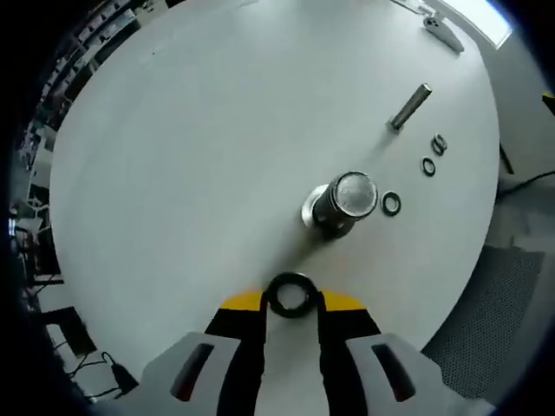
- What's the camera's distance to the black washer located at [291, 279] in inches?
- about 4.9 in
- Please identify which of the stud located at [342, 201] and the white round table located at [190, 156] is nearest the camera.
- the stud
- What's the camera's distance to pixel [167, 230] in inches?
- about 5.2 in
- Which is nearer to us in this shot, pixel [249, 55] or pixel [278, 320]?
- pixel [278, 320]
- How far is the thinner bolt located at [409, 107] from where the picture was taken in inches?
- about 4.0 in
- What distance is pixel [164, 334] from the camera at in inches?
- about 4.7 in
- What is the depth value of pixel [187, 193] in inches?
- about 5.3 in
- Please estimate how far the black washer located at [291, 279] lies from pixel [278, 320]. Give it in inches.
- about 1.4 in
